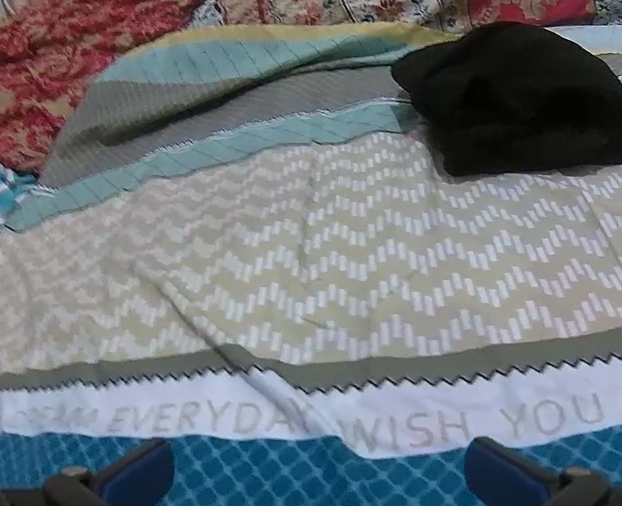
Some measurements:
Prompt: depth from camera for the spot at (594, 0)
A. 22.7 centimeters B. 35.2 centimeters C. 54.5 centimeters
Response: C. 54.5 centimeters

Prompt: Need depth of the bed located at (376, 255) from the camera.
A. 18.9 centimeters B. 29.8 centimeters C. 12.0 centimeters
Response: B. 29.8 centimeters

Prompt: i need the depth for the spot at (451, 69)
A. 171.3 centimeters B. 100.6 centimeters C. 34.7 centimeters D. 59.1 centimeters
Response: C. 34.7 centimeters

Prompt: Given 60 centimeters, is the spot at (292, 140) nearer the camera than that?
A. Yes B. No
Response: A. Yes

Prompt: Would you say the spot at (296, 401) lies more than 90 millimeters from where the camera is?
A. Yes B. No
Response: A. Yes

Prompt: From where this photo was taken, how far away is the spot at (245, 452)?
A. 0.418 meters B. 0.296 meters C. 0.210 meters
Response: C. 0.210 meters

